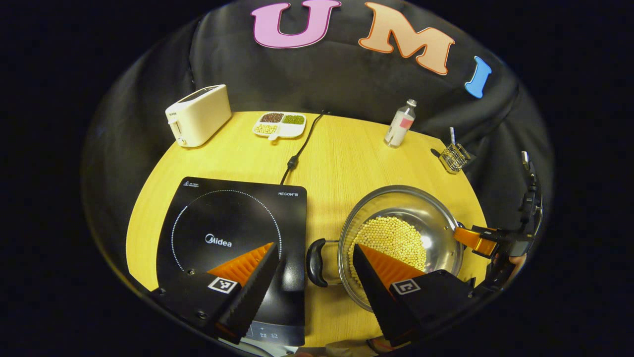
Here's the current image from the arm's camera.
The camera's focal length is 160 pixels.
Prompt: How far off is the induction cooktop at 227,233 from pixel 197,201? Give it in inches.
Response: 4 in

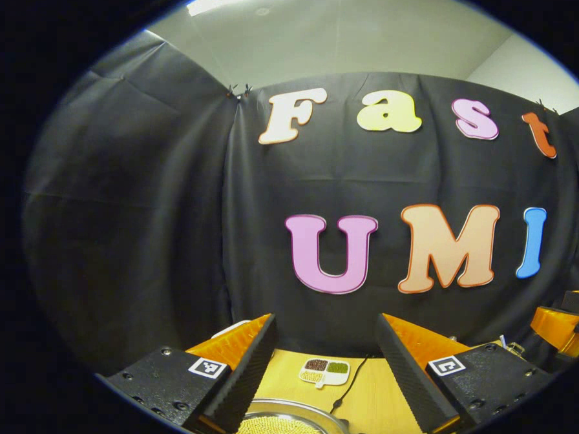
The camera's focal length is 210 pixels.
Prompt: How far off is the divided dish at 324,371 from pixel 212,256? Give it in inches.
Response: 25 in

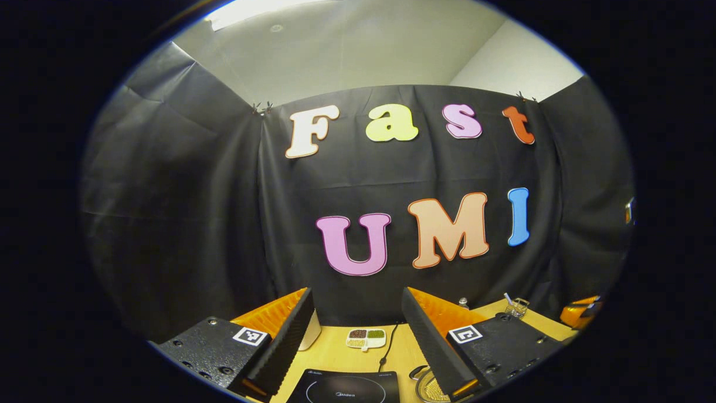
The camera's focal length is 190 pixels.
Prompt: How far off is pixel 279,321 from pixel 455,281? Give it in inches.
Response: 32 in

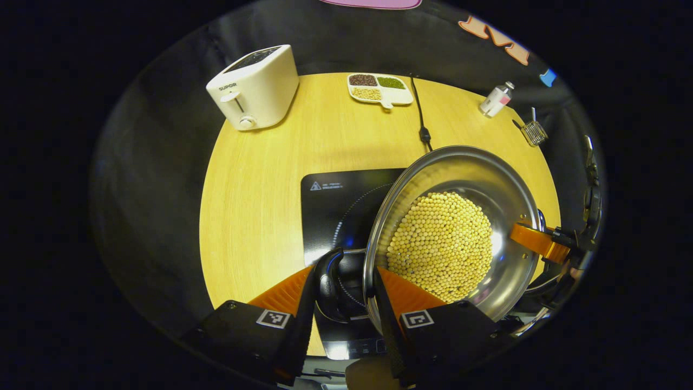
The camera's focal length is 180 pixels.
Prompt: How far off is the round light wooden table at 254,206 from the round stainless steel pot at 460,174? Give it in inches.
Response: 12 in

